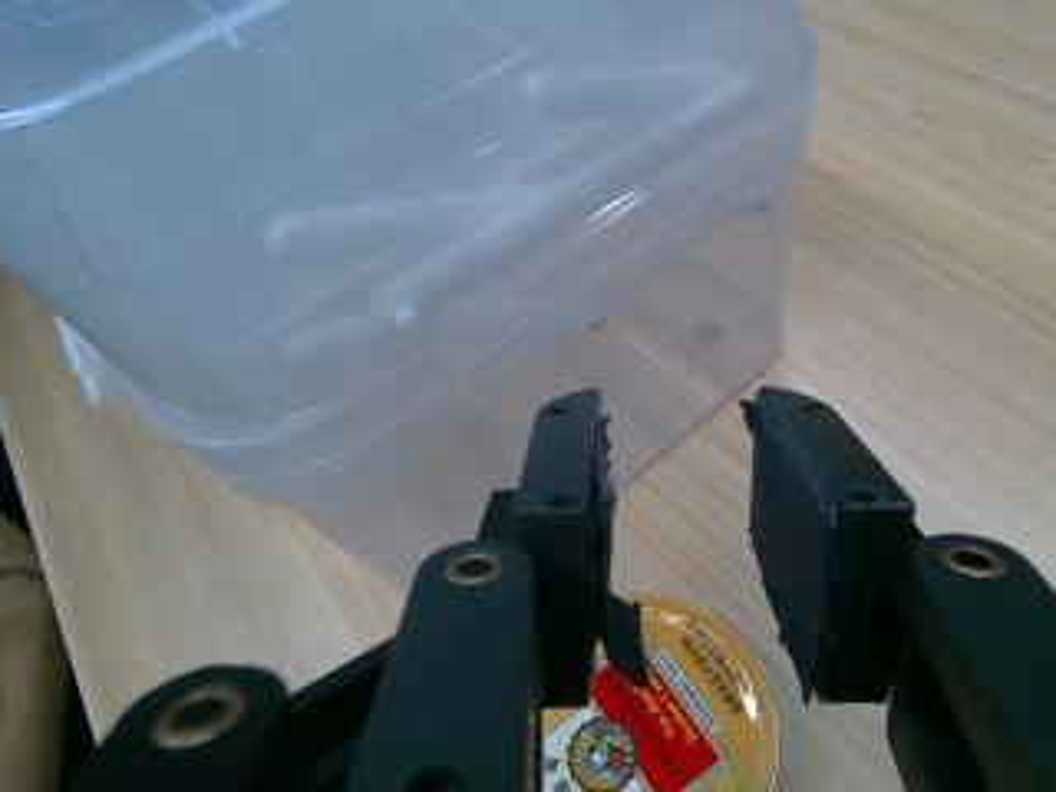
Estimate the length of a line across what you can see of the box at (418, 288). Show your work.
Actual size ≈ 19.5 cm
Edge pixels: (34, 288), (780, 288)
Size in pixels = 780 − 34 = 746 px
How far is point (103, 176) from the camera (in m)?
0.105
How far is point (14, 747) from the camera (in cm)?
27.5
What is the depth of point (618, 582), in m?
0.230
